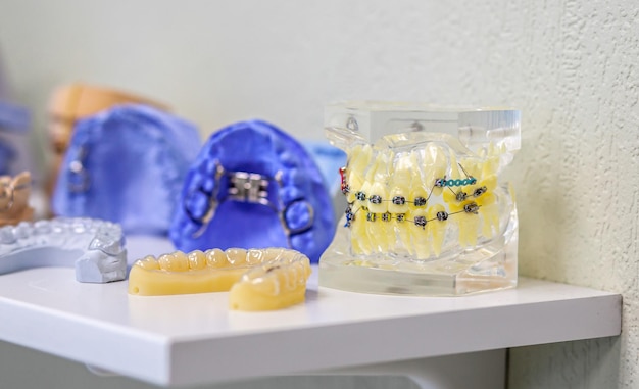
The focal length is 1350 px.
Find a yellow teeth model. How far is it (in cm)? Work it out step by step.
Position in the image: (227, 275)
Opposite edges: (129, 275), (306, 279)
Size in pixels = sqrt((306 - 129)^2 + (279 - 275)^2) = 177 px
Real size: about 6.0 cm
Depth = focal length * real size / size in pixels = 1350 * 6.0 / 177 = 45.8 cm
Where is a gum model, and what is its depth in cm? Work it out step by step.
Position in the image: (424, 200)
Opposite edges: (422, 106), (426, 294)
Size in pixels = sqrt((426 - 422)^2 + (294 - 106)^2) = 188 px
Real size: about 6.6 cm
Depth = focal length * real size / size in pixels = 1350 * 6.6 / 188 = 47.4 cm
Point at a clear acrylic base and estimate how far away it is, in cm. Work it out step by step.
Position in the image: (426, 274)
Opposite edges: (320, 276), (515, 263)
Size in pixels = sqrt((515 - 320)^2 + (276 - 263)^2) = 195 px
Real size: about 6.8 cm
Depth = focal length * real size / size in pixels = 1350 * 6.8 / 195 = 47.1 cm
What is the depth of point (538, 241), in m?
0.497
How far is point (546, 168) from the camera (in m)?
0.491
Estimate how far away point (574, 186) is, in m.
0.480
